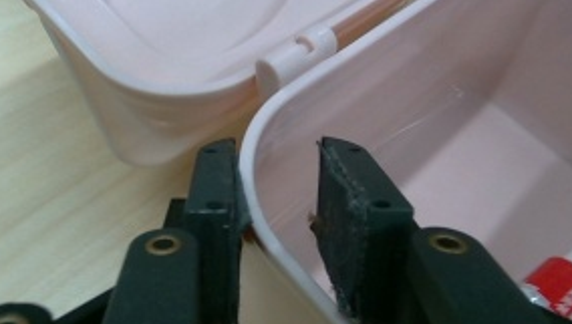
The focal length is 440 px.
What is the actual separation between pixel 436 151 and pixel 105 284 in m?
0.183

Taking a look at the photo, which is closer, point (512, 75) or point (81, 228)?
point (81, 228)

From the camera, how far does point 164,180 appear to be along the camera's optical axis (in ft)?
0.708

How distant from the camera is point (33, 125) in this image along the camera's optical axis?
0.215 metres

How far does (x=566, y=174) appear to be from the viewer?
262 millimetres

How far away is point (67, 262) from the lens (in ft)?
0.622

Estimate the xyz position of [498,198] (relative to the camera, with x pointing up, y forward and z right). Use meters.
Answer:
(-0.019, 0.245, 0.112)

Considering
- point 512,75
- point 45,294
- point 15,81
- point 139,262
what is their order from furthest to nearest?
point 512,75 > point 15,81 > point 45,294 > point 139,262

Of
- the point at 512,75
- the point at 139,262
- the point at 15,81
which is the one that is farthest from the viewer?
the point at 512,75

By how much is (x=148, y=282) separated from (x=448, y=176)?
0.213 m

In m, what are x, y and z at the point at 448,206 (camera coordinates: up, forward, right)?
(-0.023, 0.236, 0.083)

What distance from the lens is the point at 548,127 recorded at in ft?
0.866

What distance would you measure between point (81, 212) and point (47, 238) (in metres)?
0.019

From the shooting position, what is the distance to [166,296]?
5.7cm

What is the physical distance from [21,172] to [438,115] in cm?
22.7

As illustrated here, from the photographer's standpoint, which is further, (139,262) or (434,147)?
(434,147)

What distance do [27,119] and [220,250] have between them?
0.191m

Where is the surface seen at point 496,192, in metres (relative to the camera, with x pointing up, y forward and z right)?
(-0.016, 0.246, 0.112)

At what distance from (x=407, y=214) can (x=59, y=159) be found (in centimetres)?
19.0

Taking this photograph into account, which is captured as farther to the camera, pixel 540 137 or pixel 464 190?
pixel 540 137

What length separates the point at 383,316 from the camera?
8.0cm

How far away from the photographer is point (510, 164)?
25.6 cm

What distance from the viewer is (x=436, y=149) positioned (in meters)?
0.250
